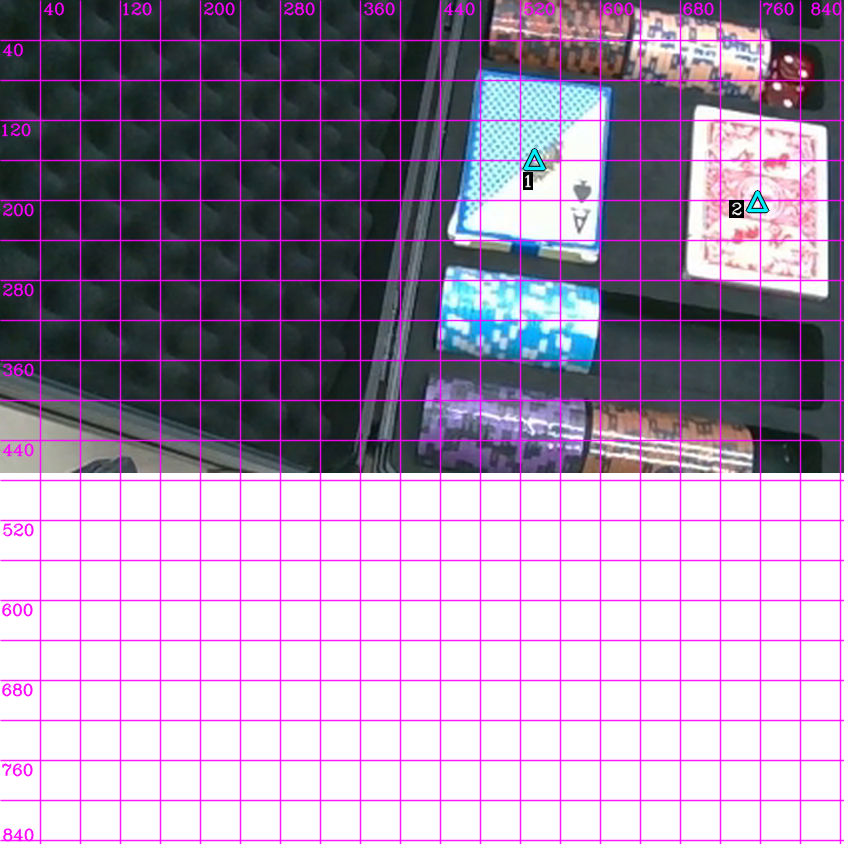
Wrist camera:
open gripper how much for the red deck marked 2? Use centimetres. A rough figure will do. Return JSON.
{"result_cm": 7}
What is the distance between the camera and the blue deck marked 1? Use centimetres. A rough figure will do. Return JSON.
{"result_cm": 40}
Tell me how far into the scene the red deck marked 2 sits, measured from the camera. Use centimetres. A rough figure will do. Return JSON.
{"result_cm": 40}
